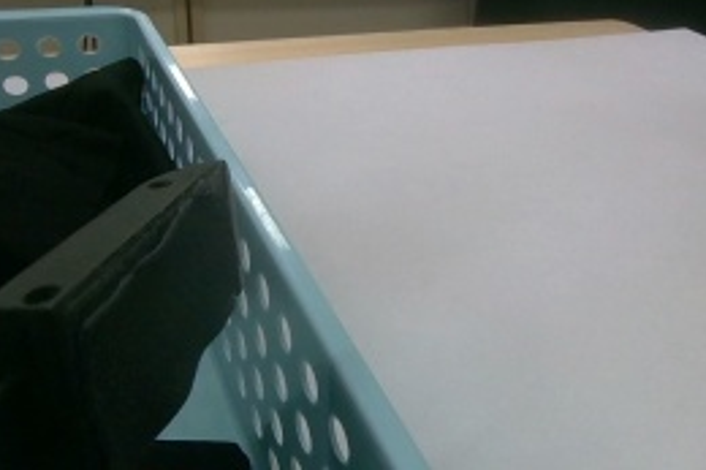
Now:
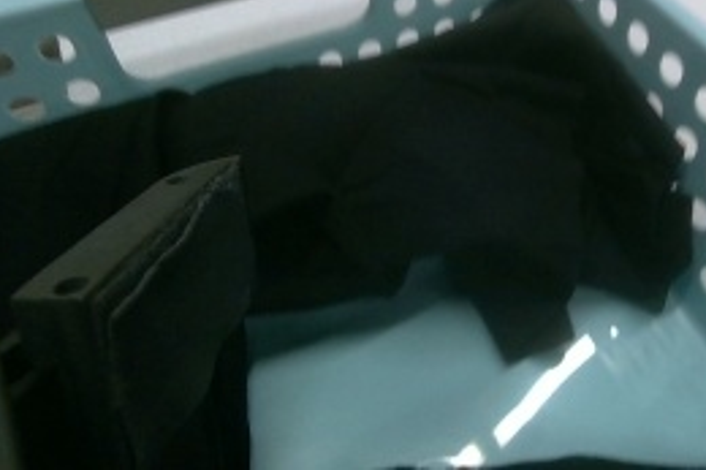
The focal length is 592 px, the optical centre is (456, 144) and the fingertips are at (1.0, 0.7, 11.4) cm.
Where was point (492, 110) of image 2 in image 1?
[33, 149]
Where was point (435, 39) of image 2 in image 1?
[21, 103]
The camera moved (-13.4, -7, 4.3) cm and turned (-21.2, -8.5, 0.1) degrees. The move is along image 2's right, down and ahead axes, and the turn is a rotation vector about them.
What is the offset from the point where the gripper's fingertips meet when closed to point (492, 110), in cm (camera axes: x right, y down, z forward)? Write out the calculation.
Same point in image 1: (33, 149)
Lens distortion: small
Corrected for the turn = (33, 149) rotated by (21.2, 8.5, -0.1) degrees = (132, -69)
Shift in x = 132 − 492 = -360 px
Pixels from centre = 132 − 456 = -324 px
Depth = (focal length × move right − pixels from centre × move ahead) ÷ shift = (592 × (-13.4) − (-324) × 4.3) ÷ (-360) = (-7932.8 − (-1393.2)) ÷ (-360) = -6539.6 ÷ (-360) = 18.2 cm
Right of the camera = (x − centre x) × depth ÷ focal length = (492 − 456) × 18.2 ÷ 592 = 1.1 cm
Down from the camera = (y − centre y) × depth ÷ focal length = (110 − 144) × 18.2 ÷ 592 = -1.0 cm
From the fingertips = (right, down, depth) − fingertips = (1.1, -1.0, 18.2) − (1.0, 0.7, 11.4) = (0.1, -1.7, 6.8) cm
Would closing now pinch that exact spot? no
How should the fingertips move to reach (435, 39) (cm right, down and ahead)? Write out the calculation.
Same point in image 1: (21, 103)
Lens distortion: small
Corrected for the turn = (21, 103) rotated by (21.2, 8.5, -0.1) degrees = (111, -118)
Shift in x = 111 − 435 = -324 px
Pixels from centre = 111 − 456 = -345 px
Depth = (focal length × move right − pixels from centre × move ahead) ÷ shift = (592 × (-13.4) − (-345) × 4.3) ÷ (-324) = (-7932.8 − (-1483.5)) ÷ (-324) = -6449.3 ÷ (-324) = 19.9 cm
Right of the camera = (x − centre x) × depth ÷ focal length = (435 − 456) × 19.9 ÷ 592 = -0.7 cm
Down from the camera = (y − centre y) × depth ÷ focal length = (39 − 144) × 19.9 ÷ 592 = -3.5 cm
From the fingertips = (right, down, depth) − fingertips = (-0.7, -3.5, 19.9) − (1.0, 0.7, 11.4) = (-1.7, -4.2, 8.5) cm
Would closing now pinch that exact spot? no
